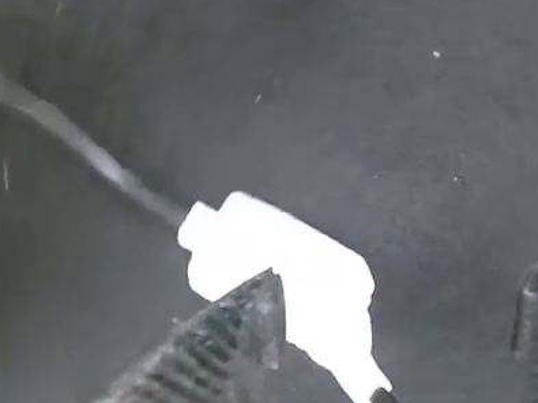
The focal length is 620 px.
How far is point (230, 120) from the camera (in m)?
0.18
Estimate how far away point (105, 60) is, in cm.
17.6
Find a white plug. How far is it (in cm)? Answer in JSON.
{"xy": [247, 238], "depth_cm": 19.1}
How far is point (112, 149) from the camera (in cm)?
18.3
